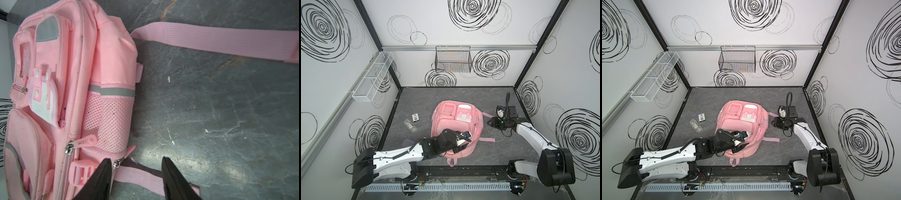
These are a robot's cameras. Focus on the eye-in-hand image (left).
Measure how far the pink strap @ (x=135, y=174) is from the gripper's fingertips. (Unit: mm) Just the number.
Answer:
138
